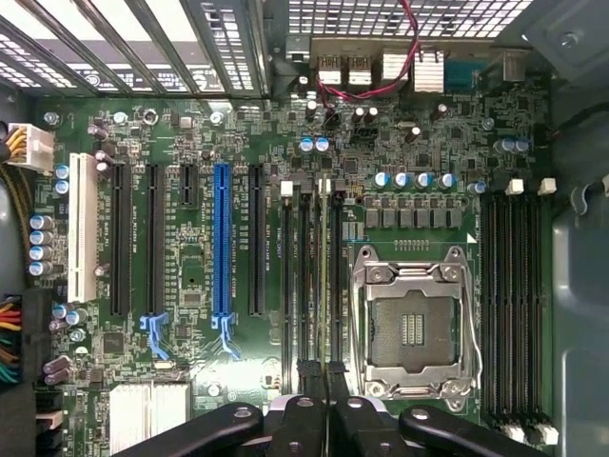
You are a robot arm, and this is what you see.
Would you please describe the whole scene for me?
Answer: The view looks down into an open computer case with a green motherboard inside. There are long slots, a metal-framed processor socket and bundles of coloured wires around the board. A dark gripper reaches in from the bottom edge.
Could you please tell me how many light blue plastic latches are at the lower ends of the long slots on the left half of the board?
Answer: Two latches.
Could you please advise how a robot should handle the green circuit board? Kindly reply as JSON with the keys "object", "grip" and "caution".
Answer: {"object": "green circuit board", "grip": "hold it gently by its edges", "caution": "avoid static discharge and do not press on the small components or contacts"}
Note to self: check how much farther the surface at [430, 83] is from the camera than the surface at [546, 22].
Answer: 3.2 cm more distance.
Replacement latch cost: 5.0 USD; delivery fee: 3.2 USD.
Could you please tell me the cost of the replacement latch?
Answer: The replacement latch costs 5.0 USD.
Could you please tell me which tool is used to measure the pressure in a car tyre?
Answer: A tyre pressure gauge.
